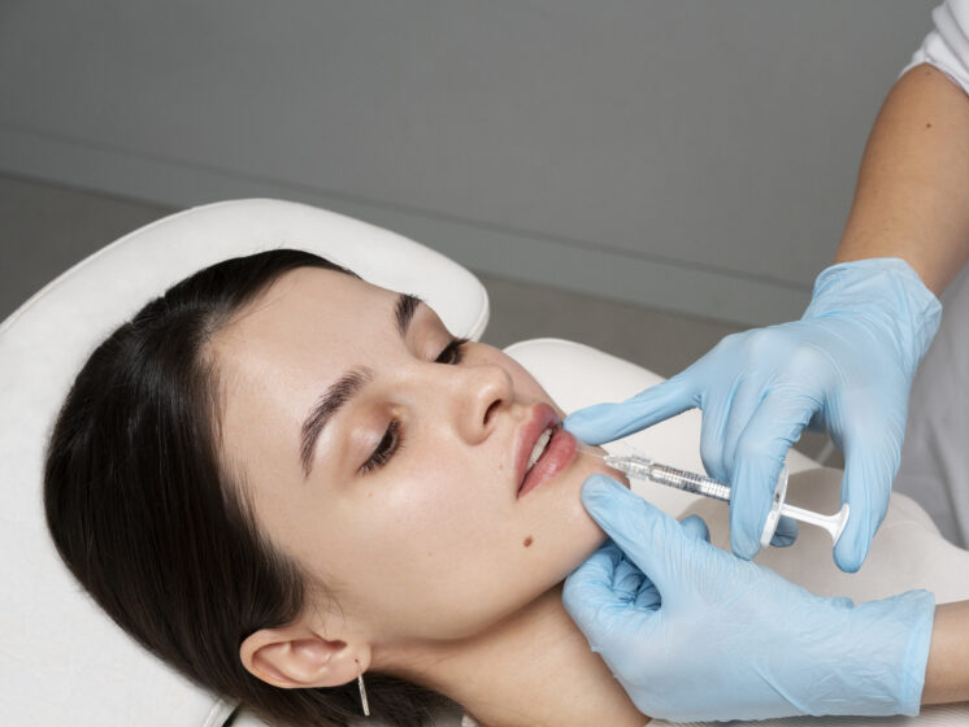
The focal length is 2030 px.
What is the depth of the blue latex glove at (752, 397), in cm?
94.5
